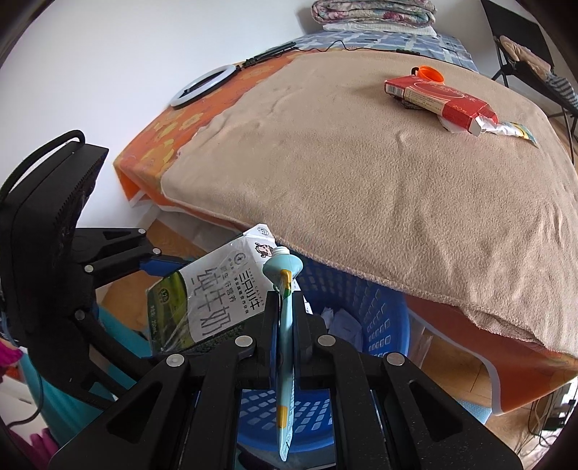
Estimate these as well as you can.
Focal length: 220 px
The flattened tube seen at (284, 325) closer than 0.037 meters to the lens? Yes or no?
Answer: No.
Report the depth value at pixel (186, 177).
Answer: Approx. 0.278 meters.
What's the distance from my viewpoint to pixel (204, 65)?
Answer: Approx. 0.675 meters.
What depth does the camera see pixel (122, 119) at?
Answer: Approx. 0.537 meters.
Estimate, in the real 3D scene, the distance from pixel (122, 119) to the flattened tube seen at (284, 325).
Answer: Approx. 0.856 meters.
I'd like the distance from the camera to pixel (443, 216).
Answer: Approx. 0.145 meters.
Can you tell if pixel (314, 368) is more than 0.1 meters away from the camera? Yes or no?
Answer: No.
